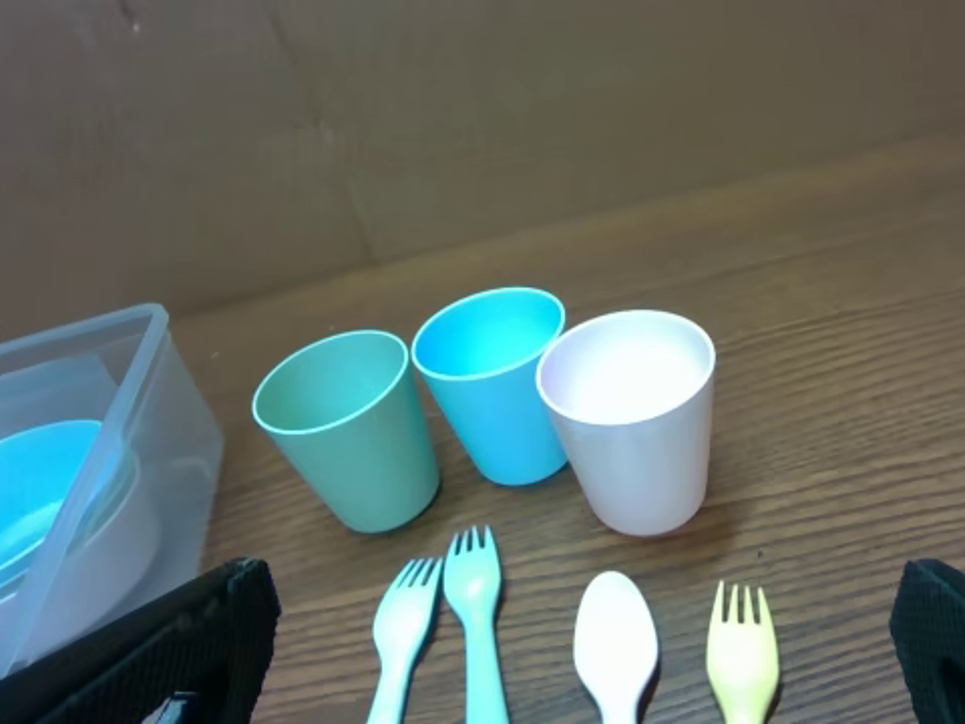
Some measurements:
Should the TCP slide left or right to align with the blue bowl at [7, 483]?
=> Left.
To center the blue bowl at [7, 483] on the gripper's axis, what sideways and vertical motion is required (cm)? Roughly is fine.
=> 31 cm left, then 14 cm down.
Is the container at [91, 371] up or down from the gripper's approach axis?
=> Down.
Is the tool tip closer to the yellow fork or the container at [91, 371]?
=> The yellow fork.
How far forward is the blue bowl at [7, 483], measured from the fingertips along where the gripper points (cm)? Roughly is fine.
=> 22 cm.
